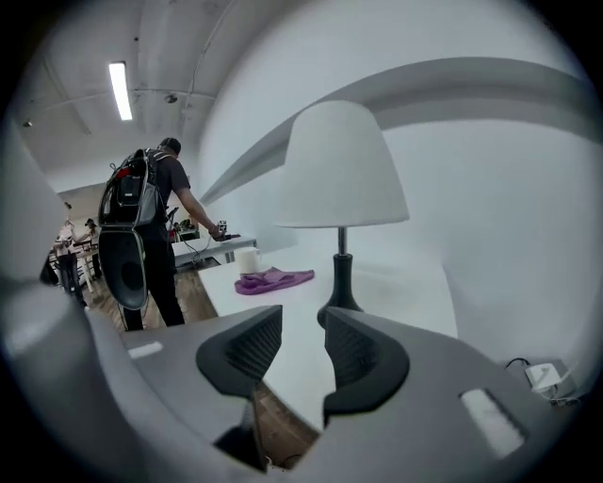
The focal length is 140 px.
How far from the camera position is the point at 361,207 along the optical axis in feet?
0.482

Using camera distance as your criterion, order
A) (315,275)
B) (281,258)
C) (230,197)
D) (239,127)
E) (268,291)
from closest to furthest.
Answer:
(268,291)
(315,275)
(281,258)
(239,127)
(230,197)

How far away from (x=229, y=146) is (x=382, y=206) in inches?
62.98

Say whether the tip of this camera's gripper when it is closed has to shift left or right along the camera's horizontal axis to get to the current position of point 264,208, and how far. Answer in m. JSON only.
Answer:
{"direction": "left", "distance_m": 0.324}

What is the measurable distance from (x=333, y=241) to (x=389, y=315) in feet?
1.625

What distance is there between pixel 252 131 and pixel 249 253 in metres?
0.925

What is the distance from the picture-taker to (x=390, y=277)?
0.402 metres

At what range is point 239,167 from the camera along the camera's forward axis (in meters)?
1.247

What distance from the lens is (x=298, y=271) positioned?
51.4 centimetres

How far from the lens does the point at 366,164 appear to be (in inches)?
5.86

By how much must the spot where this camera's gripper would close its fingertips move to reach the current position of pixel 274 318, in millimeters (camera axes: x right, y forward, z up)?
(-15, -8, -8)

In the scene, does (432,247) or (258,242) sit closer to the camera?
(432,247)

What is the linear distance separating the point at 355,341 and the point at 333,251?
26.34 inches

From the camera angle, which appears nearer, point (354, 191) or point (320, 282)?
point (354, 191)

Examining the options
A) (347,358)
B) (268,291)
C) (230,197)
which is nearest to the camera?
(347,358)

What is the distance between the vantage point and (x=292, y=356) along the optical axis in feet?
0.603

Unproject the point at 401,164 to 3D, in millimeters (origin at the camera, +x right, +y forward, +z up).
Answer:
(365, 435, 274)

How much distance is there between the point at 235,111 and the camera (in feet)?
3.485

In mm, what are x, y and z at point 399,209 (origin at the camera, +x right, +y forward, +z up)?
(109, 144, 32)

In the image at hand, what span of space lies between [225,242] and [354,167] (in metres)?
1.349

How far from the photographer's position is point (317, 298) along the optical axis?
1.117 feet

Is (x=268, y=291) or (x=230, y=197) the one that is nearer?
(x=268, y=291)

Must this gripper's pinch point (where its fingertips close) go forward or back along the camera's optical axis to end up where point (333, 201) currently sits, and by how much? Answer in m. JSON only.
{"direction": "forward", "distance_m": 0.053}

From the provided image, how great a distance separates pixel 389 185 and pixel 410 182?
16.86 inches

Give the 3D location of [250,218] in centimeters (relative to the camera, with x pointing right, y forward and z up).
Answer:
(-53.5, 134.8, 19.2)

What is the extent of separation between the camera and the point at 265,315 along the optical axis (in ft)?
0.299

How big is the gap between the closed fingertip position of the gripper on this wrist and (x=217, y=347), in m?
0.066
